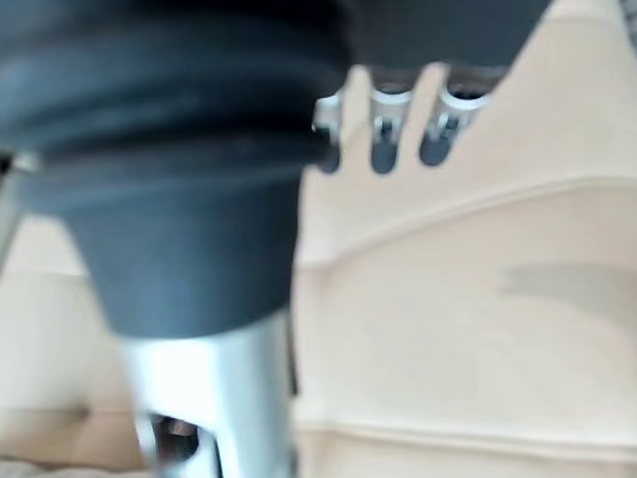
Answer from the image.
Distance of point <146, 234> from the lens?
About 0.056 m.

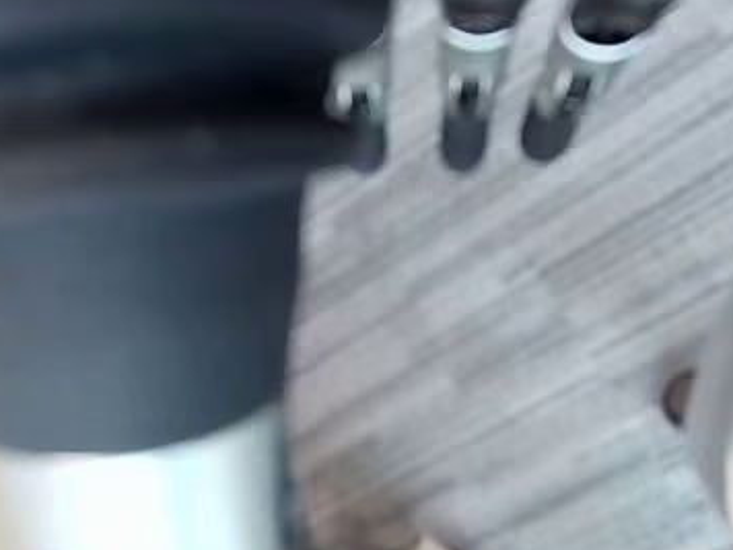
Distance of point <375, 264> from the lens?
About 0.700 m.

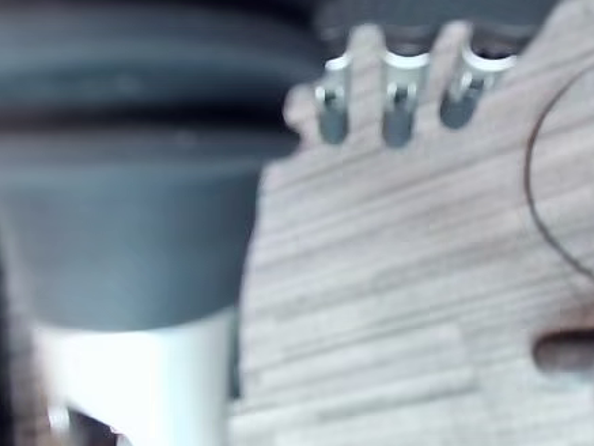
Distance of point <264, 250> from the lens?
About 0.704 m.

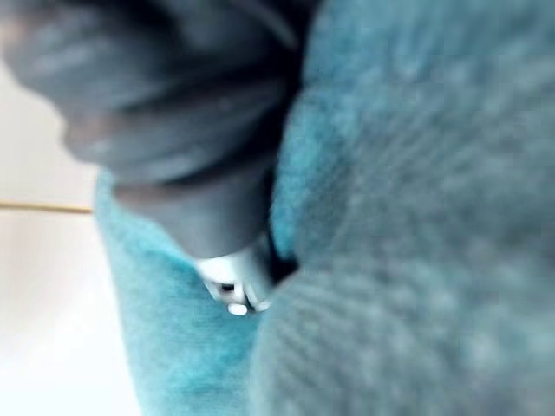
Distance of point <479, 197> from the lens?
About 0.034 m.

